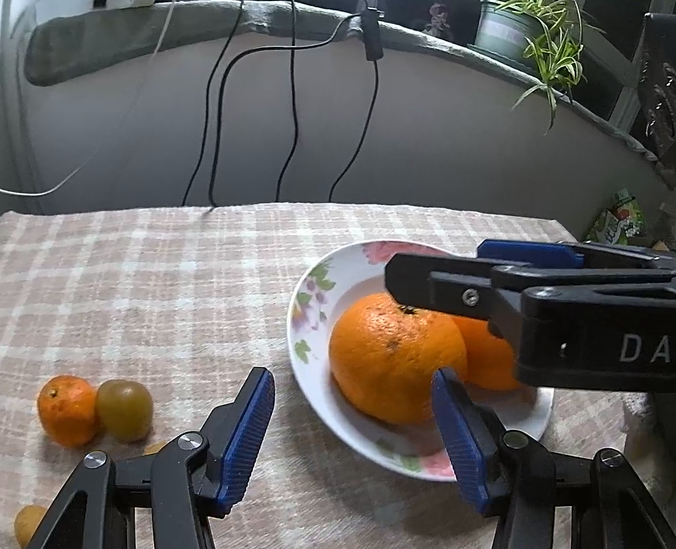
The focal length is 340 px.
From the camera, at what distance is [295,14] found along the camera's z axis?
30.4cm

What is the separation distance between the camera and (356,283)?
23.4 centimetres

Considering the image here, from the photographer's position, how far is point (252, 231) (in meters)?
0.288

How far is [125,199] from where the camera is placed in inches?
15.78

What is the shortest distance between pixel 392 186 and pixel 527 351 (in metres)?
0.471

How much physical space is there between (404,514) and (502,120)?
0.535 meters

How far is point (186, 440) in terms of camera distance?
0.246ft

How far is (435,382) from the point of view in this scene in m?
0.111

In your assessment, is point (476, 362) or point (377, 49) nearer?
point (476, 362)

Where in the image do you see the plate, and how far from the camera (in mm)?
(304, 317), 192 mm

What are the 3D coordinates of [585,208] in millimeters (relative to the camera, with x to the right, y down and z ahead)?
(585, -163, 648)

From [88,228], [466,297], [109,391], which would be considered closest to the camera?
[466,297]

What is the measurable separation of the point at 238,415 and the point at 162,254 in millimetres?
198

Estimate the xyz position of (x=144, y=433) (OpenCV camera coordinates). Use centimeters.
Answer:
(-10.0, 8.0, 14.1)

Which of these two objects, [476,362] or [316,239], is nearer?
[476,362]

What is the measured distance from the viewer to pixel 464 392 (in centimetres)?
9.7

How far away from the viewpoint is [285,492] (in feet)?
0.463

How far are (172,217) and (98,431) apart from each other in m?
0.197
